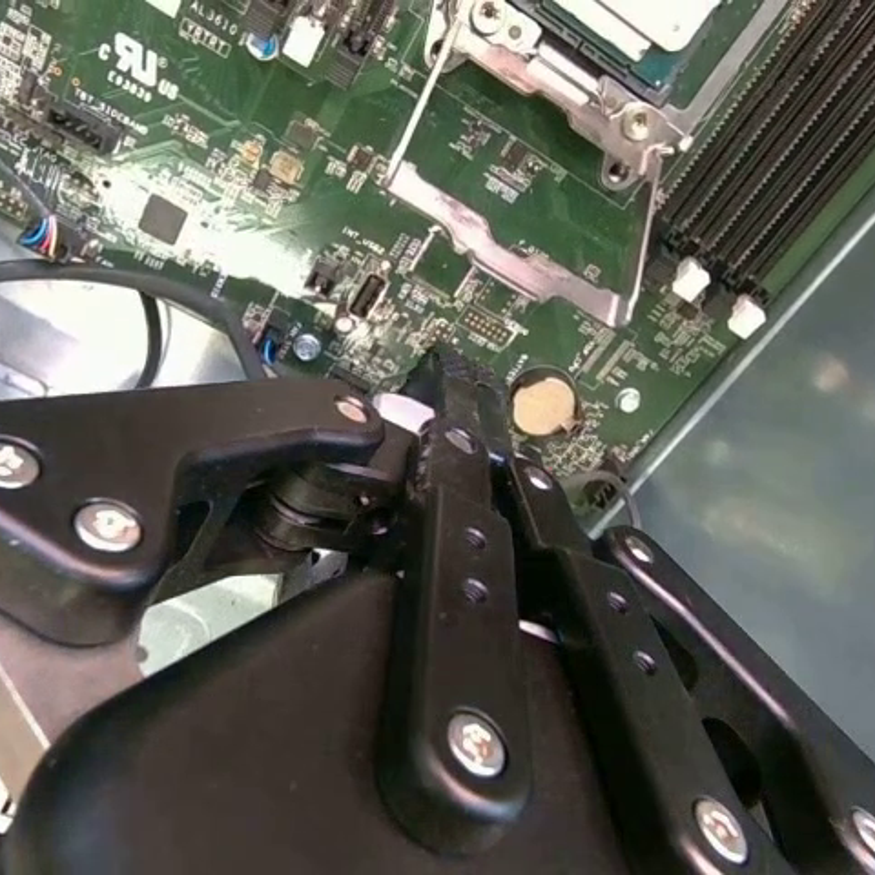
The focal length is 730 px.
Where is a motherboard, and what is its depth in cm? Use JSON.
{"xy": [188, 110], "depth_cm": 18.5}
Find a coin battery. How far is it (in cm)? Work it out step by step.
Position in the image: (542, 405)
Edges: (534, 369), (551, 435)
Apparent span = sqrt((551 - 534)^2 + (435 - 369)^2) = 68 px
Real span: about 2.2 cm
Depth = focal length * real span / apparent span = 730 * 2.2 / 68 = 23.6 cm
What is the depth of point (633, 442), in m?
0.235
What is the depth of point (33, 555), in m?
0.064
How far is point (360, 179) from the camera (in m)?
0.194
